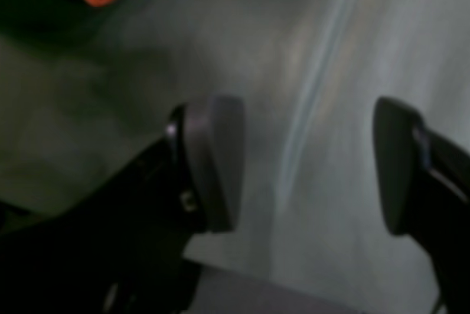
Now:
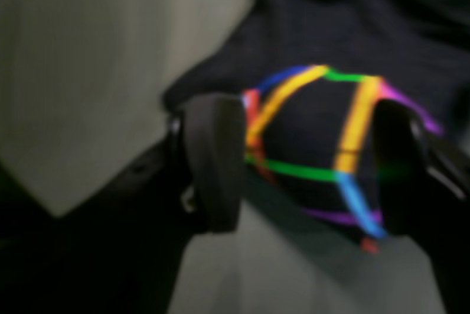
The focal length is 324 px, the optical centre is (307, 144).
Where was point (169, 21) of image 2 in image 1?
out of view
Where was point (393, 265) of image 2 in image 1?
[157, 25]
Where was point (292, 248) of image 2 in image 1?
[42, 44]
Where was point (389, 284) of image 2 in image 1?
[159, 45]
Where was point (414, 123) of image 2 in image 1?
on the gripper
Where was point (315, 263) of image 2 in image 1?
[73, 51]
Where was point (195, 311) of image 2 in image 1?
out of view
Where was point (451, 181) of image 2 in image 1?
on the gripper
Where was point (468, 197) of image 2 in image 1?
on the gripper
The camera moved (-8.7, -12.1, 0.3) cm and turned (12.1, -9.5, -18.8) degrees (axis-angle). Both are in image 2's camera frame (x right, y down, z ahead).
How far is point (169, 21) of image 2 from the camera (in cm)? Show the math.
Match in image 1: out of view, so can't triangulate
Depth by eye ≈ 24.7 cm
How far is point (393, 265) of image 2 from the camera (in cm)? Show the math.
Match in image 1: (157, 25)
Lens distortion: small
With the camera's turn undone = (157, 25) rotated by (-12.1, 9.5, 18.8) degrees = (254, 72)
Disparity in y = 72 - 265 = -193 px
Pixels from centre = 72 - 144 = -72 px
Depth = (focal length × move down - pixels from centre × move ahead) / disparity = (324 × (-12.1) - (-72) × 0.3) / (-193) = (-3920.4 - (-21.6)) / (-193) = -3898.8 / (-193) = 20.2 cm
